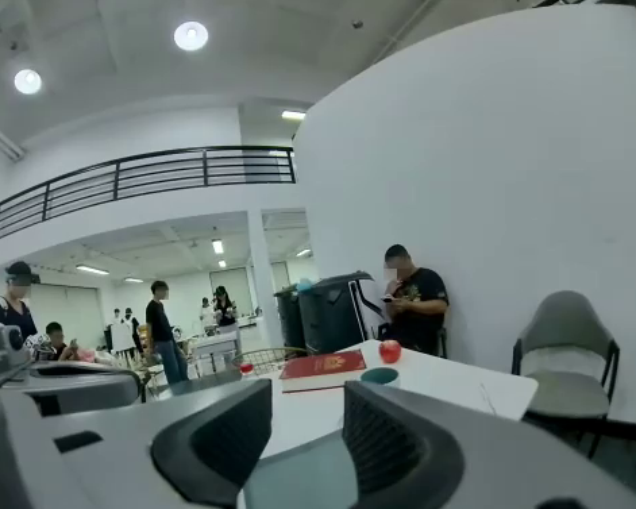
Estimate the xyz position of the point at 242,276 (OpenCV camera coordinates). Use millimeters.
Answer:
(-2263, 616, 5841)

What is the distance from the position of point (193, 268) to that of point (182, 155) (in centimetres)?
331.1

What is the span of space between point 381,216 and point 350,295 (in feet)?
2.627

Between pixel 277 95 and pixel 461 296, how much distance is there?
4782 millimetres

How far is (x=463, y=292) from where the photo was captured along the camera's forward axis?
1.215m

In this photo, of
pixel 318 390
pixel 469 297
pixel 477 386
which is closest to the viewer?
pixel 477 386

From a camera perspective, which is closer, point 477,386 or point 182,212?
point 477,386

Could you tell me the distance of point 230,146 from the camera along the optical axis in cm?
328.2

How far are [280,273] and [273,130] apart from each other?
14.561 feet

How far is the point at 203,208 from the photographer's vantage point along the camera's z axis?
2808 millimetres

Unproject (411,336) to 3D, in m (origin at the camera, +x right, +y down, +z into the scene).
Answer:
(0.623, 0.528, 1.218)

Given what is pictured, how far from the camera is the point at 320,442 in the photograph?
0.316m

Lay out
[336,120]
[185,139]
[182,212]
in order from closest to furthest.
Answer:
1. [336,120]
2. [182,212]
3. [185,139]

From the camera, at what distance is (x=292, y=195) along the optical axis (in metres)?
3.436

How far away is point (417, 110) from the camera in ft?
4.439

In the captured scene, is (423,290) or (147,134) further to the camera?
(147,134)

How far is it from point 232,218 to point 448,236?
2991mm

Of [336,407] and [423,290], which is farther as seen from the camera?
[423,290]

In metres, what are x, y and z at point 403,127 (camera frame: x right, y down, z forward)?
(0.693, -1.047, 1.514)

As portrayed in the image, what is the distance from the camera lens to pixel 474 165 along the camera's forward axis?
1.077 metres

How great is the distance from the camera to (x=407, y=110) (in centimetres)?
143.9

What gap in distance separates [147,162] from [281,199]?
93.96 inches

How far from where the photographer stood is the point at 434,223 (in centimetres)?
140.2
